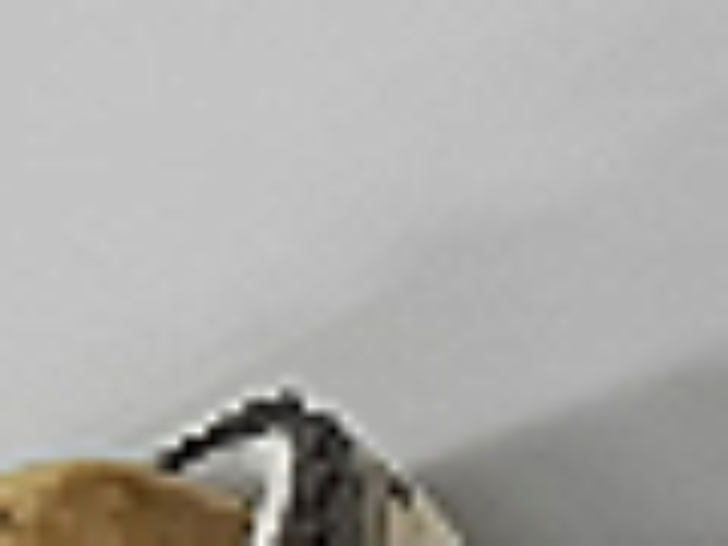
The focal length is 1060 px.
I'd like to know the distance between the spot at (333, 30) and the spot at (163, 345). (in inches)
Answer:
5.1
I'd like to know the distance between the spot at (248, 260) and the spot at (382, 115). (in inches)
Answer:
2.6
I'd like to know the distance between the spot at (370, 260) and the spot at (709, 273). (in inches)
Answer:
3.3
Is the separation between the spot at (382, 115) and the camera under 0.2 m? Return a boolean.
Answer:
false
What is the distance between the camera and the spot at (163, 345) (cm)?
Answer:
35.3
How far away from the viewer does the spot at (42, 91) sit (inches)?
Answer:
12.0
